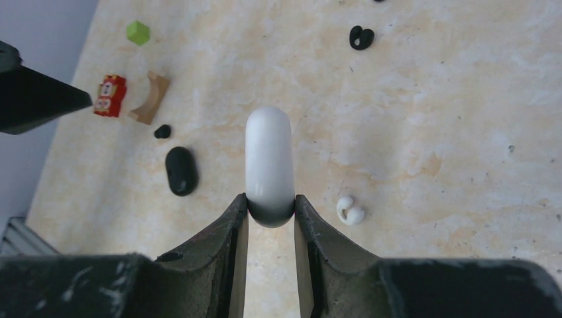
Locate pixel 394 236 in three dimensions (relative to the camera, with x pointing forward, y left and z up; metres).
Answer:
(0.250, -0.099, -0.067)

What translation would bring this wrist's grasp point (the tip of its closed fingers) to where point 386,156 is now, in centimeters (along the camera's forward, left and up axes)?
(11.7, -10.2, 2.4)

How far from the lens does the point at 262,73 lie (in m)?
0.354

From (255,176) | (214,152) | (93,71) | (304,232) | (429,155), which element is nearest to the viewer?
(304,232)

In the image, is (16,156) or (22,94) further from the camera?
(16,156)

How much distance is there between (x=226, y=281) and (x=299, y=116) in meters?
0.262

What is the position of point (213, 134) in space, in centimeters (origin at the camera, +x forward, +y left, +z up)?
(37.3, 8.8, 3.5)

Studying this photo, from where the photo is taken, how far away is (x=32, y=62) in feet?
1.861

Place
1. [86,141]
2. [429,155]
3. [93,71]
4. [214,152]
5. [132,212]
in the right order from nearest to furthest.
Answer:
[429,155], [214,152], [132,212], [86,141], [93,71]

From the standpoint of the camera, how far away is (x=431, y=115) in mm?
254

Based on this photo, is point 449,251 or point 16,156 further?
point 16,156

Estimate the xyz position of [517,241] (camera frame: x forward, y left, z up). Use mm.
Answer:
(210, -176, -60)

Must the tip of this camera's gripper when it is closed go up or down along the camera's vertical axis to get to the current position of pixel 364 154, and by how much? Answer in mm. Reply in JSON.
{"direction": "up", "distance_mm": 27}

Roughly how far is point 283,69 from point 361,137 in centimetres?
12.9

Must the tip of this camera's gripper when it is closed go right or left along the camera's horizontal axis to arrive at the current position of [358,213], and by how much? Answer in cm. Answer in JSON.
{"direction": "right", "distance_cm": 7.4}

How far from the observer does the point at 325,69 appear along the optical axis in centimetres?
31.4

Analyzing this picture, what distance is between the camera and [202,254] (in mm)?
74

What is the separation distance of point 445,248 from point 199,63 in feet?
1.232

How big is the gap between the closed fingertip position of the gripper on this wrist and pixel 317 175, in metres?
0.152

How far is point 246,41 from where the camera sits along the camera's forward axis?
1.236ft

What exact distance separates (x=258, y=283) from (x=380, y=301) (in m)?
0.291

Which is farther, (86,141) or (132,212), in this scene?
(86,141)

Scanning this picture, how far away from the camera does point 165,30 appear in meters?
0.465

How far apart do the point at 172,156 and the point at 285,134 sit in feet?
0.867

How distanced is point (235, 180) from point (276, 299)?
13.8 centimetres

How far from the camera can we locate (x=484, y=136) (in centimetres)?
23.3

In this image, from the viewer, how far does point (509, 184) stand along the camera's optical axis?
21.9 centimetres
